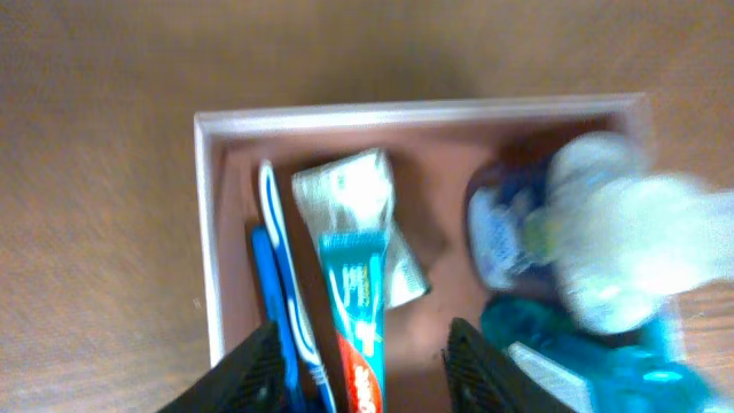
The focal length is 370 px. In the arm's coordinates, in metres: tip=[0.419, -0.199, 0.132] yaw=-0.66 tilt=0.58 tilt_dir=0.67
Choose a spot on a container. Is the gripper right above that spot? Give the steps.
Container: pixel (444, 150)
Going straight down, the gripper lands at: (336, 293)
Error right in the image ≈ 0.074 m
Error up in the image ≈ 0.088 m
Image right, in the arm's axes = (cos(yaw), sin(yaw)) = (cos(-0.66), sin(-0.66)) = (0.790, -0.613)
Image up, in the arm's axes = (-sin(yaw), cos(yaw)) = (0.613, 0.790)
Move = error right × image right + error up × image up = 0.074 × (0.790, -0.613) + 0.088 × (0.613, 0.790) = (0.112, 0.024) m
Goal = tip + move = (0.419, -0.199) + (0.112, 0.024) = (0.531, -0.175) m
Length of the move = √(0.112² + 0.024²) = 0.115 m
Lined up (within 0.02 m)? 0.115 ≥ 0.02, so no
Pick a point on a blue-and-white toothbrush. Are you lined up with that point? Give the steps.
Blue-and-white toothbrush: pixel (302, 330)
Going straight down, the gripper lands at: (336, 293)
Error right in the image ≈ -0.017 m
Error up in the image ≈ -0.026 m
Image right, in the arm's axes = (cos(yaw), sin(yaw)) = (cos(-0.66), sin(-0.66)) = (0.790, -0.613)
Image up, in the arm's axes = (-sin(yaw), cos(yaw)) = (0.613, 0.790)
Move = error right × image right + error up × image up = -0.017 × (0.790, -0.613) + (-0.026) × (0.613, 0.790) = (-0.029, -0.010) m
Goal = tip + move = (0.419, -0.199) + (-0.029, -0.010) = (0.390, -0.209) m
Length of the move = √((-0.029)² + (-0.010)²) = 0.031 m
Lined up (within 0.02 m)? 0.031 ≥ 0.02, so no
